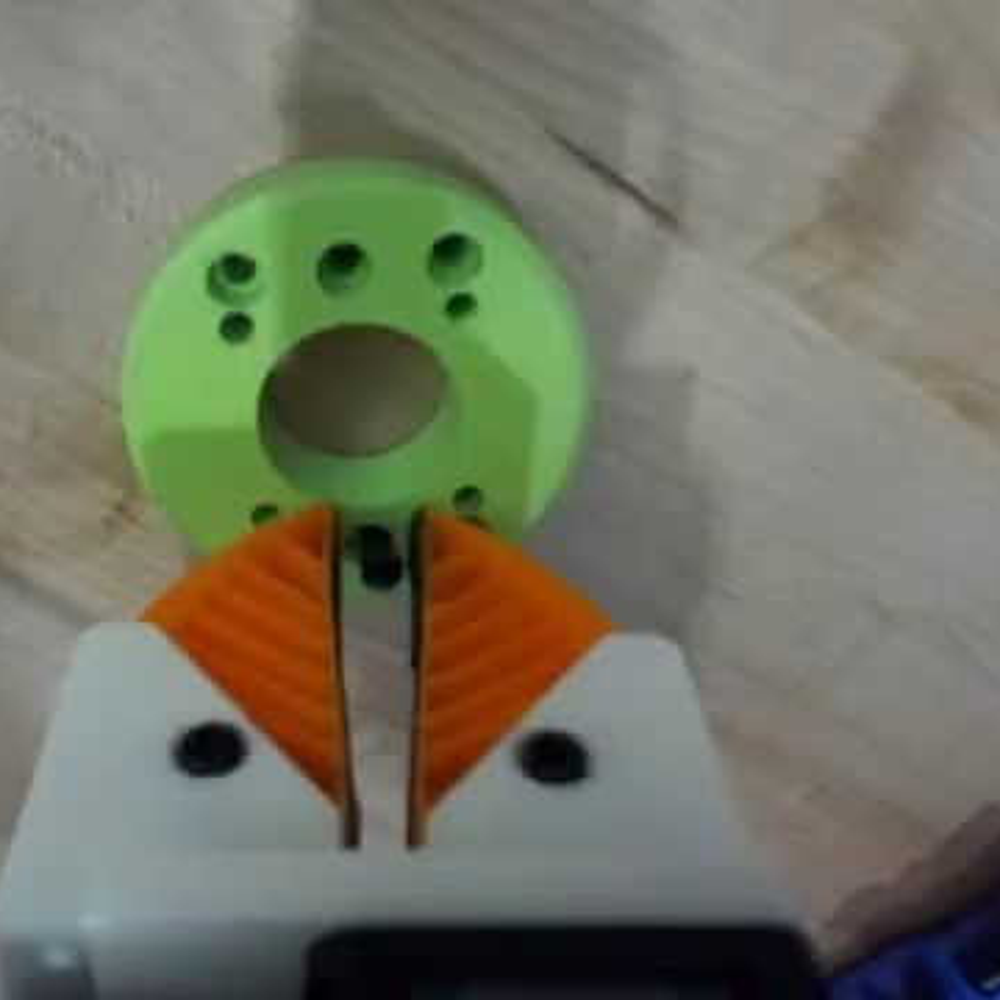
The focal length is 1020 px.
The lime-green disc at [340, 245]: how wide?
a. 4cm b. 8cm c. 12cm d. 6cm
b.
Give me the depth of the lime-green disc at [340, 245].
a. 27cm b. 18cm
b.
